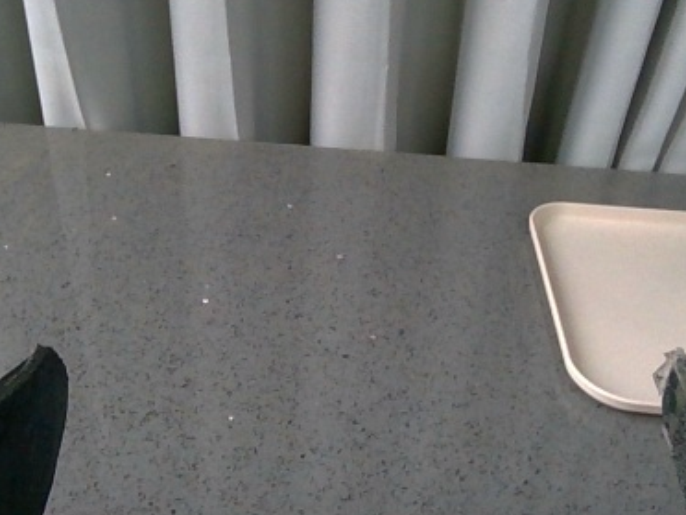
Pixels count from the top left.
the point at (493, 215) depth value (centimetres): 61.0
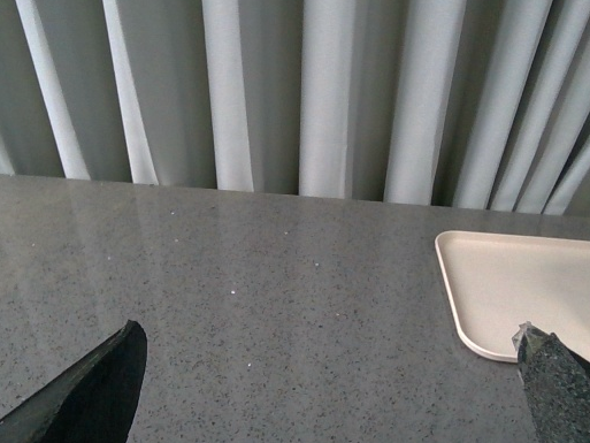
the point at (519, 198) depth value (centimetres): 67.4
